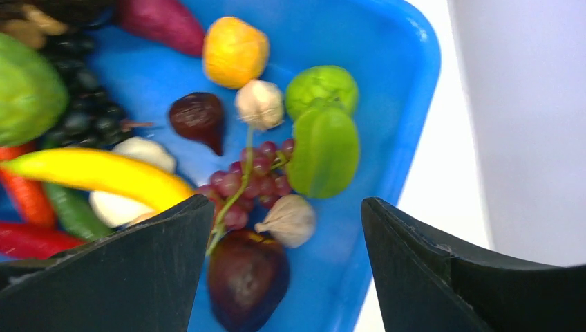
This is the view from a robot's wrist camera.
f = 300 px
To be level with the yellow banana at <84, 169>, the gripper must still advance 1.8 in.
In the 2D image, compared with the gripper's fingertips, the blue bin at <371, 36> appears higher.
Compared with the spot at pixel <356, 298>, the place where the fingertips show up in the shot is higher.
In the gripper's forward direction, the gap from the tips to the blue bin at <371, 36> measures 5.8 in.
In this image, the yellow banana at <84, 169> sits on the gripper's left.
